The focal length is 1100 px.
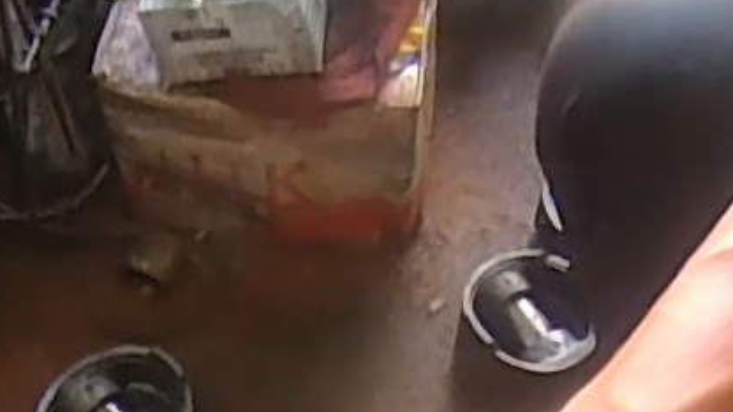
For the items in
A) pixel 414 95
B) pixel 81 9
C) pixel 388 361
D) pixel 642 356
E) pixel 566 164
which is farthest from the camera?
pixel 81 9

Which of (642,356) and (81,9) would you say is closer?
(642,356)

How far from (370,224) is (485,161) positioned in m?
0.137

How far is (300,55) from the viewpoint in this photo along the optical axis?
0.704 meters

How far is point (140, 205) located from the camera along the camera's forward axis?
0.832 metres

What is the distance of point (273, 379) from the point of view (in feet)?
2.573

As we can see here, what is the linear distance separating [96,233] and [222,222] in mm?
95

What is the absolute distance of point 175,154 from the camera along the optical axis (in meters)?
0.776

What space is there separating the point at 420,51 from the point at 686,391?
1.568 ft

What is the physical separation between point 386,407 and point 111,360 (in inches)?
7.68

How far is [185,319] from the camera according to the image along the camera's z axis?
810 millimetres

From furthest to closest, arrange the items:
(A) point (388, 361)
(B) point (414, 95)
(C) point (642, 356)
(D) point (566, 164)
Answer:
(A) point (388, 361) → (B) point (414, 95) → (D) point (566, 164) → (C) point (642, 356)

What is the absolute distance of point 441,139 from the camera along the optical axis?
92.9cm

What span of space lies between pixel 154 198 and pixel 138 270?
0.182 ft

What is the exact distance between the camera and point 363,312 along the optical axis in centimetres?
83.5

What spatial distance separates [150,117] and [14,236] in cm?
15.4

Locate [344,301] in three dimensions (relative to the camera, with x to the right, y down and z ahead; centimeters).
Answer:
(-1.7, 7.3, 83.8)

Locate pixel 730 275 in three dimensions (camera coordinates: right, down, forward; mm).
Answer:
(108, 21, 326)

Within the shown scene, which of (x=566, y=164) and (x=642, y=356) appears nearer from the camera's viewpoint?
(x=642, y=356)

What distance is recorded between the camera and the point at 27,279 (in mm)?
804

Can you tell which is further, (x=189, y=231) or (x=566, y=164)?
(x=189, y=231)

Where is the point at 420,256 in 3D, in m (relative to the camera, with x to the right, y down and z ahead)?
(0.042, 0.039, 0.855)

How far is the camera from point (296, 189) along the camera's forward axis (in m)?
0.786
